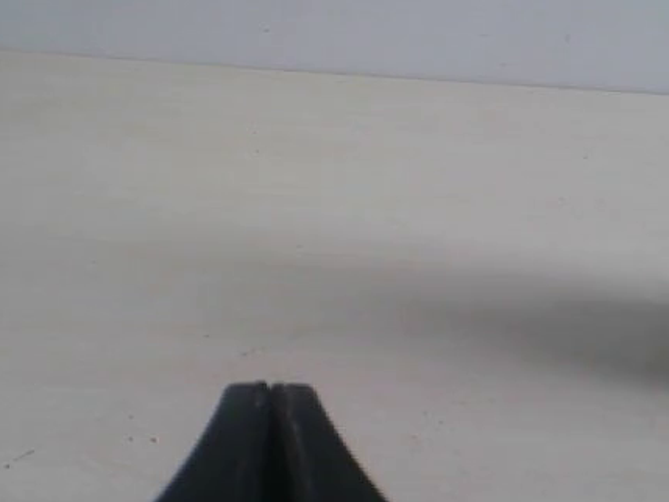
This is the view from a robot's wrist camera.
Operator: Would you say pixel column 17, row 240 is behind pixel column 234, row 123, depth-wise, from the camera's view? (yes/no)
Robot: No
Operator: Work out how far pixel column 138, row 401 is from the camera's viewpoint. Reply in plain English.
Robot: Maybe 13.5 inches.
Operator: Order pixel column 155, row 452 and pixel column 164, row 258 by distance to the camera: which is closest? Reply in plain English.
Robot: That would be pixel column 155, row 452.
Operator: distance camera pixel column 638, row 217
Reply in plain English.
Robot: It's roughly 20.1 inches from the lens.
